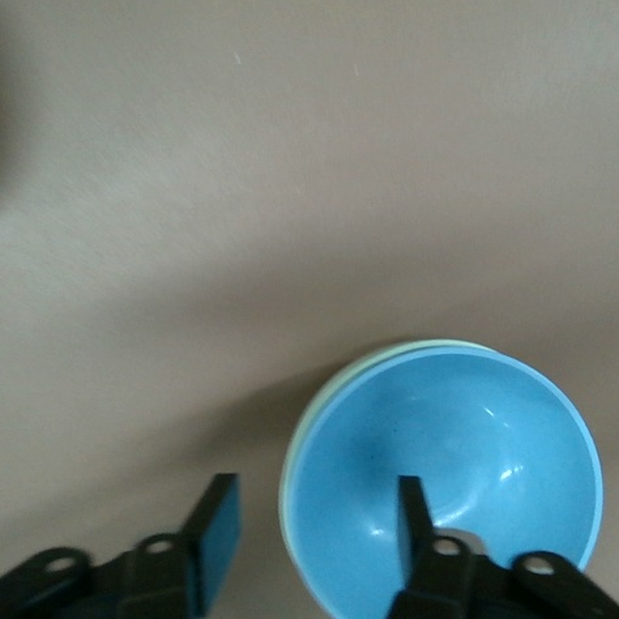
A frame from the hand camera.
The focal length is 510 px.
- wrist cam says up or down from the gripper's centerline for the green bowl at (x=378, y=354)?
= up
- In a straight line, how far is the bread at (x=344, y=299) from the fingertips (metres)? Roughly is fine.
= bread not found
